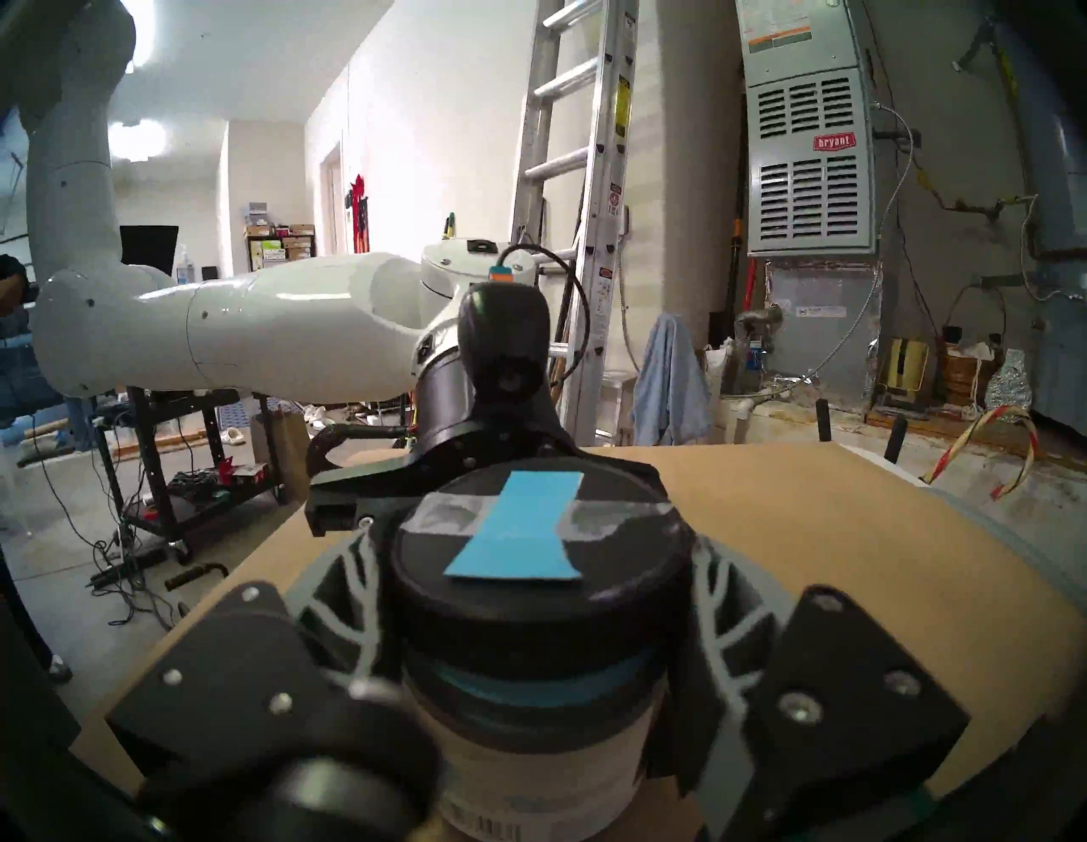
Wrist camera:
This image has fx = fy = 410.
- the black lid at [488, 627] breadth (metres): 0.063
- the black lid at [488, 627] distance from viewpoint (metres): 0.072
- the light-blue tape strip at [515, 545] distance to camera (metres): 0.091
